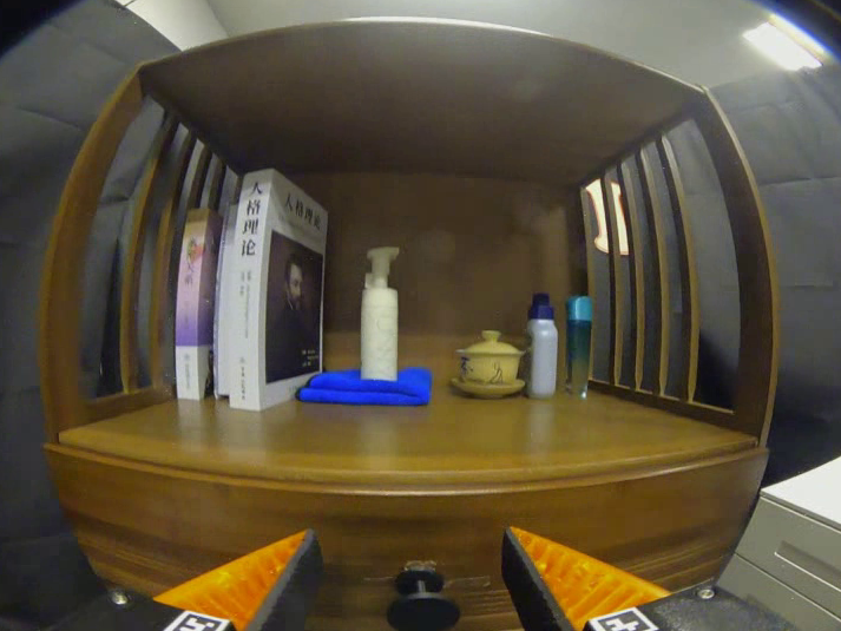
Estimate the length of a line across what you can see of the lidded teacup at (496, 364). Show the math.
True size ≈ 7.2 cm
Edge pixels: (459, 364), (521, 364)
Size in the image = 521 − 459 = 62 px
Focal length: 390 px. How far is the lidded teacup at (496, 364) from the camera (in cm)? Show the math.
Distance from the camera = focal length × true size / size in the image = 390 × 7.2 / 62 = 45.3 cm
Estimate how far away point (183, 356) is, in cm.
36.2
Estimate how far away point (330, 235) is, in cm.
51.8
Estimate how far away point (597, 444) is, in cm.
24.9
